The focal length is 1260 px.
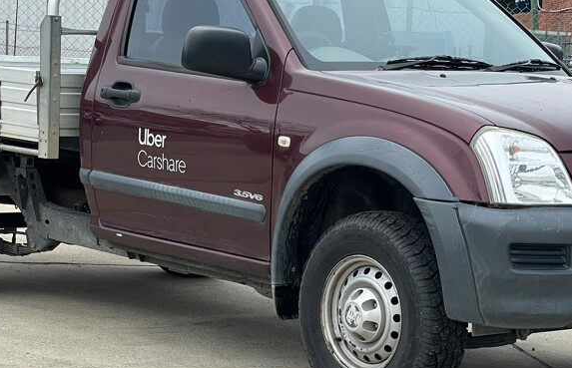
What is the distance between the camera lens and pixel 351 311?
5.19 metres

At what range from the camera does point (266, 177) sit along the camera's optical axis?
5.59 m

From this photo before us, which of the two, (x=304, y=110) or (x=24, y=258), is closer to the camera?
(x=304, y=110)

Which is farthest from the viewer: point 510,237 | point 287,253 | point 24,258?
point 24,258

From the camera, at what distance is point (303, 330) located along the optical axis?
543 centimetres

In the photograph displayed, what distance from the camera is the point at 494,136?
15.7 feet

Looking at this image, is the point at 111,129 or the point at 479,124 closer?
the point at 479,124

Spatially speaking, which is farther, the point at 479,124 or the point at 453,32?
the point at 453,32

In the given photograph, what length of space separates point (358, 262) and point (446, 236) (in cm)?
54

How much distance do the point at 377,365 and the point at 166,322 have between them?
2099 millimetres

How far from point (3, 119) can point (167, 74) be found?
117cm

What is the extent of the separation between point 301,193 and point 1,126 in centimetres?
219

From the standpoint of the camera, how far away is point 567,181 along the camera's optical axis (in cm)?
476

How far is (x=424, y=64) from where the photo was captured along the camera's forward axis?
582 centimetres

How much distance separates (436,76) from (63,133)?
2.10 m

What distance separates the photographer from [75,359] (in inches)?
234

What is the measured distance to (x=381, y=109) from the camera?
5147 millimetres

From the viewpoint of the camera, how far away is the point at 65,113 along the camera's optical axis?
664 centimetres

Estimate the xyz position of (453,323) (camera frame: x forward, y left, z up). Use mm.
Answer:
(4944, -660, -550)

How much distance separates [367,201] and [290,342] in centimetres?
139

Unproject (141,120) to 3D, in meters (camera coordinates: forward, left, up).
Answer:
(6.22, 0.71, 0.31)

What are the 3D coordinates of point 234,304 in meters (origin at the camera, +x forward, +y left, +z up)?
(7.64, 0.32, -0.73)

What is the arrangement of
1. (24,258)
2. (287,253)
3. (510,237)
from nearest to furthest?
1. (510,237)
2. (287,253)
3. (24,258)
